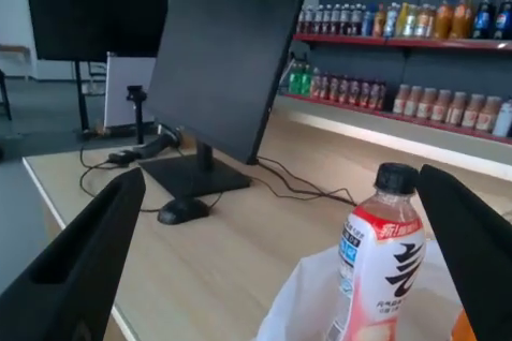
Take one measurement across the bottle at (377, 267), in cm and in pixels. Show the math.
True size ≈ 5.8 cm
Edges: (341, 261), (417, 274)
Apparent size = √((417 − 341)² + (274 − 261)²) = 77 px
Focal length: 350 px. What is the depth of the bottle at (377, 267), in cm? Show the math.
Distance = focal length × true size ÷ apparent size = 350 × 5.8 ÷ 77 = 26.4 cm
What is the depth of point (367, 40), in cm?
205.2
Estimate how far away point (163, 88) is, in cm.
84.5
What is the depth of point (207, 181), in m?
0.75
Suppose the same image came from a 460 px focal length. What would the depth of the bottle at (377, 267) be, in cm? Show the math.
Distance = focal length × true size ÷ apparent size = 460 × 5.8 ÷ 77 = 34.6 cm
